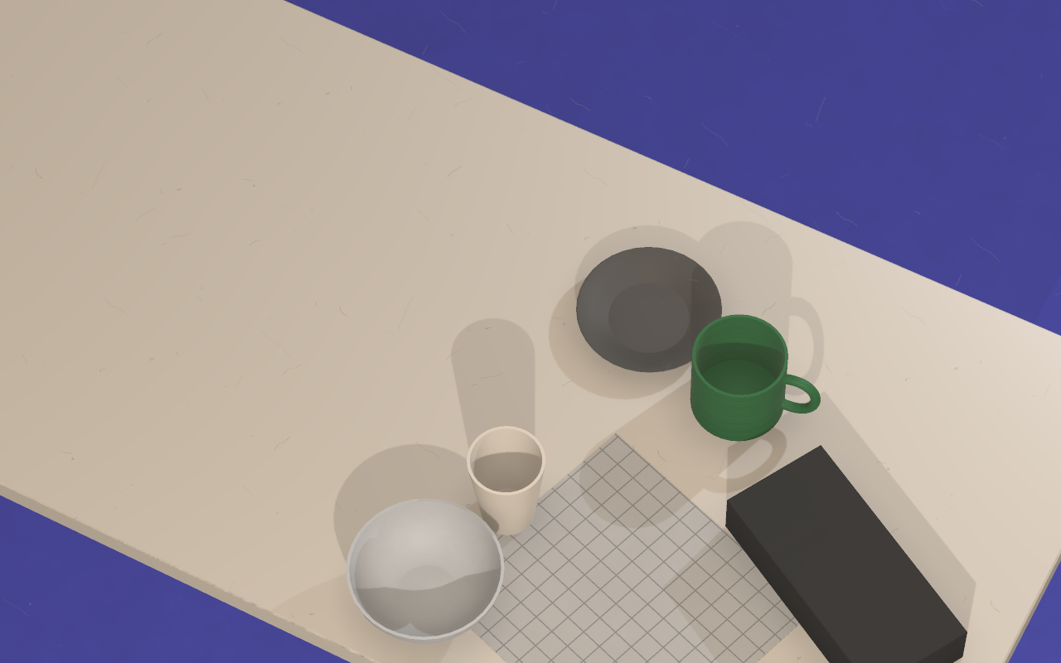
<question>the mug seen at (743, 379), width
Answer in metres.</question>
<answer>I'd say 0.10 meters.</answer>
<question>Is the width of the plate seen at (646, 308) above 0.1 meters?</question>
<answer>yes</answer>
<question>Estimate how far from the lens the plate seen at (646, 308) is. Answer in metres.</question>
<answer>Somewhere near 3.86 meters.</answer>
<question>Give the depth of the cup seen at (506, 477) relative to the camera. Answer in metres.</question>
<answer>About 3.74 meters.</answer>
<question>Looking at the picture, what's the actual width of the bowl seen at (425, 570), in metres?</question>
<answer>I'd estimate 0.15 meters.</answer>
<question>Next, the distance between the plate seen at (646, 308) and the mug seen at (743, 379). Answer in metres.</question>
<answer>About 0.12 meters.</answer>
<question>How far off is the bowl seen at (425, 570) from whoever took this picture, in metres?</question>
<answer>Roughly 3.71 meters from the viewpoint.</answer>
